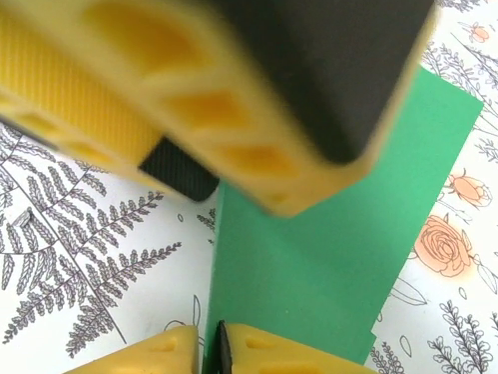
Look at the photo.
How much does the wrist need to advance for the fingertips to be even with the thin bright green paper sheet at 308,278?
4.2 centimetres

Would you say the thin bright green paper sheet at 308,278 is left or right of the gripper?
right

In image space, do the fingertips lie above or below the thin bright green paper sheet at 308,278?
below

